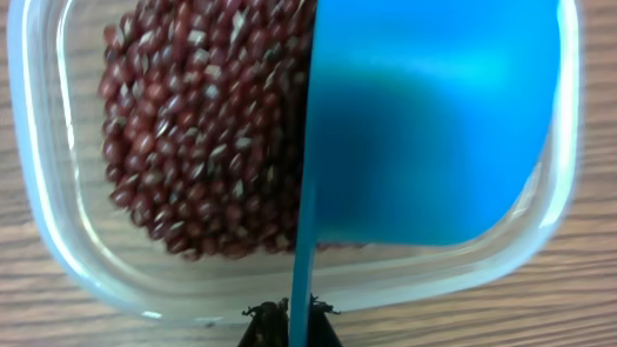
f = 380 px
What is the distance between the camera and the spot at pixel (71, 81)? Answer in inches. Roughly 6.2 in.
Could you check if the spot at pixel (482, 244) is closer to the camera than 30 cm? Yes.
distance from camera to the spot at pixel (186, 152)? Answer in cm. Roughly 14.1 cm.
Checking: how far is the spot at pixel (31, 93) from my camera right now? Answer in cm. Roughly 15.6 cm.
